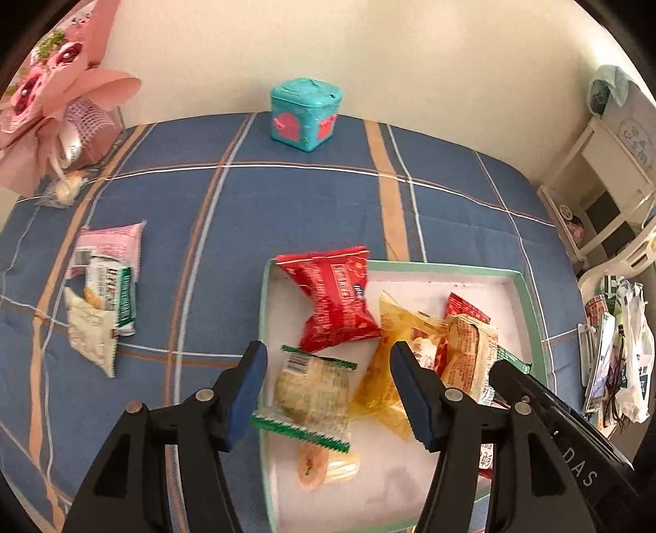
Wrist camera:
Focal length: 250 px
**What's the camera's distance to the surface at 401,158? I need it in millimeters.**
336 mm

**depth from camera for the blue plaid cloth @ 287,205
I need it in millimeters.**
262 mm

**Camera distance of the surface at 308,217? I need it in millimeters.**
259 mm

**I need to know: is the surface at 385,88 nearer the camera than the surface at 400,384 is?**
No

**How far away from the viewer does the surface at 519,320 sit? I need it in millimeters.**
239 mm

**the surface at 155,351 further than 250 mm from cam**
No

